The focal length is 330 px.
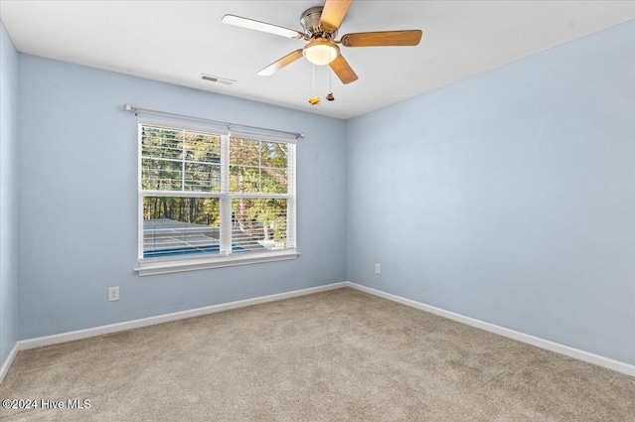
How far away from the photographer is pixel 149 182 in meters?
3.35

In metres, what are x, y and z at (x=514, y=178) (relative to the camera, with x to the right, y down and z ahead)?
(1.78, -0.30, 2.95)

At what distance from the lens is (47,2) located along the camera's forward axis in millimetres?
2102

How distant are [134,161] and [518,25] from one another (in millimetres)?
3480

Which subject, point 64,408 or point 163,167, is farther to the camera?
point 163,167

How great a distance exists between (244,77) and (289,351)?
2.62m

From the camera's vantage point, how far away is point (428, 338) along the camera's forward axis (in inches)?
117

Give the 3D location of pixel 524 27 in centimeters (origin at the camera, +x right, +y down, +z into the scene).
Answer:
(150, -133, 237)

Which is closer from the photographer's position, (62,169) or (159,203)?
(62,169)

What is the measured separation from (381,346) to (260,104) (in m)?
3.06

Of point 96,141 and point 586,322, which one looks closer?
point 586,322

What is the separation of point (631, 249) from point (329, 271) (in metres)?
3.21

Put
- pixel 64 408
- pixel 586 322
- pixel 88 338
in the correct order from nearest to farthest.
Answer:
pixel 64 408, pixel 586 322, pixel 88 338

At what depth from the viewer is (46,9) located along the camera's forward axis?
2.17 m

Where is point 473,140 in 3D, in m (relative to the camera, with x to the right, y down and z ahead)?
(1.57, -0.71, 3.28)

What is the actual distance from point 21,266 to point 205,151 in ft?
6.29

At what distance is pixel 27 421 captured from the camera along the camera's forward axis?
1.81m

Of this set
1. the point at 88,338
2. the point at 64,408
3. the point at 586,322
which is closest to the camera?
the point at 64,408

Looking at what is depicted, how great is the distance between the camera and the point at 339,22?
75.4 inches

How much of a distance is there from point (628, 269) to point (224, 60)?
140 inches

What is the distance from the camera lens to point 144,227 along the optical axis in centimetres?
333

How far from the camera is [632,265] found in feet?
7.56

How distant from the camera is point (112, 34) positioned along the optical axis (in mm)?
2469
